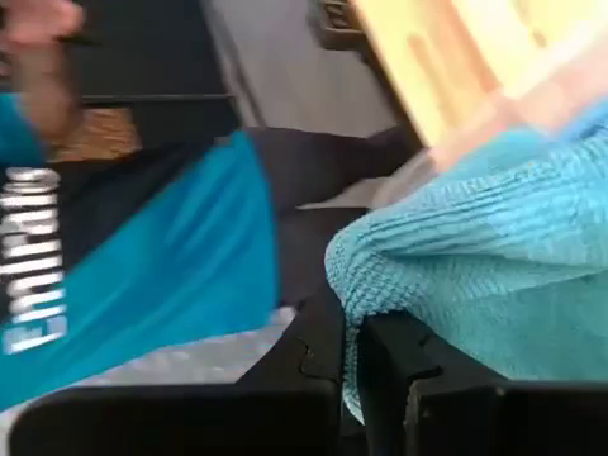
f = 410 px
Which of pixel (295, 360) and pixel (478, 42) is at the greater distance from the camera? It would be pixel (478, 42).
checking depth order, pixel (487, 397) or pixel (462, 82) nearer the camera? The closer one is pixel (487, 397).
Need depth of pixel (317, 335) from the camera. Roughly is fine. Roughly 73 millimeters from the viewpoint.
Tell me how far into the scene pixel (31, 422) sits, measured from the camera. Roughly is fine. The camera is 36 millimeters from pixel (31, 422).
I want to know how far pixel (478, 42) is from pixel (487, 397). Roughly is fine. Roughly 395 millimeters in a straight line.
